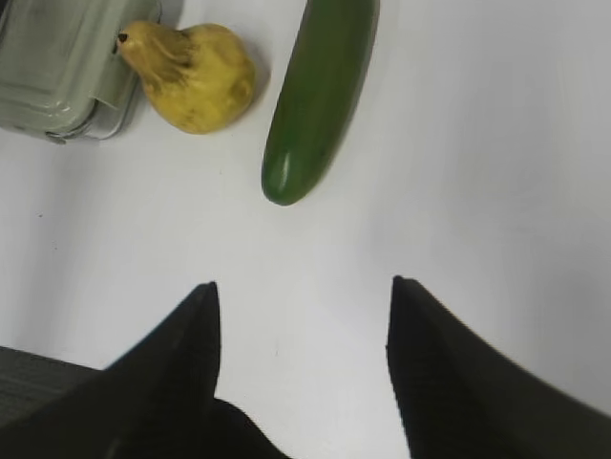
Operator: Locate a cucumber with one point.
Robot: (320,96)
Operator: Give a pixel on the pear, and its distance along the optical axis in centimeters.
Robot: (196,80), 29 cm
